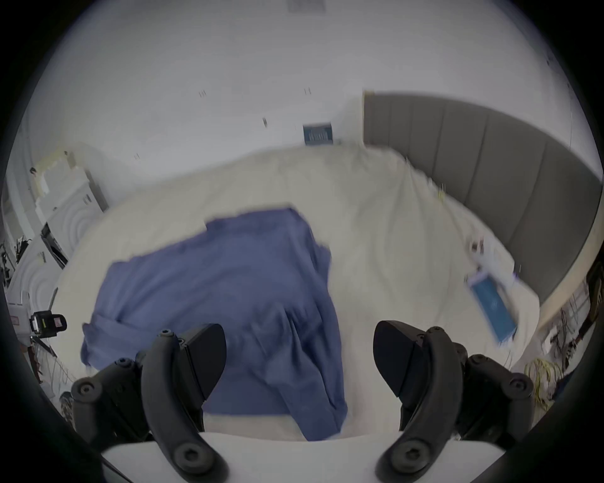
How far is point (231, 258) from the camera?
0.350 m

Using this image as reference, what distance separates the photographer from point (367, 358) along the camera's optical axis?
0.201 meters

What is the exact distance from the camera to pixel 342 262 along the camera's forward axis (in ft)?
1.047

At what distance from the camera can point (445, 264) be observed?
277 mm

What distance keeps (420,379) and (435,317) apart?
252mm

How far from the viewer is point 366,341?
0.217 meters

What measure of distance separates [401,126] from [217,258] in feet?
2.561

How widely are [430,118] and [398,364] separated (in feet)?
2.162

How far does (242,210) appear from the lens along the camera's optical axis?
1.561 feet

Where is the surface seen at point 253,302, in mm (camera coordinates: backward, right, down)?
(-278, -81, 101)

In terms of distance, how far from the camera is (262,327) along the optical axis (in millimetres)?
246

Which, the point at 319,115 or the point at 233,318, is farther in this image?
the point at 319,115

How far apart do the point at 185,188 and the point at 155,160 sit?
1.981ft

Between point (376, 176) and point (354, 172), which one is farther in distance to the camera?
point (354, 172)

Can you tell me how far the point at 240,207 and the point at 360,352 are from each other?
458 millimetres

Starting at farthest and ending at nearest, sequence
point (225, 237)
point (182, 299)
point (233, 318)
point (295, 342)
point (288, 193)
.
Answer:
point (288, 193), point (225, 237), point (182, 299), point (233, 318), point (295, 342)

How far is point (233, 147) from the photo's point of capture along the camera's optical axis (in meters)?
0.969

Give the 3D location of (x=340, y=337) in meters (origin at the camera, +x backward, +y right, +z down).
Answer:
(-0.224, 0.053, 0.134)

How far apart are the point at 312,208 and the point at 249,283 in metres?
0.244

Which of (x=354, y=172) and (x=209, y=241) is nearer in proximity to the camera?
(x=209, y=241)

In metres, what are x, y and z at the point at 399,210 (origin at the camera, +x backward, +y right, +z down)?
(-0.389, 0.237, -0.076)

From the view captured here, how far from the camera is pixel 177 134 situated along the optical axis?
82.1 centimetres

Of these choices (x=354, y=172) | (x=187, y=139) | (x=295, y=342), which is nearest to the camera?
(x=295, y=342)
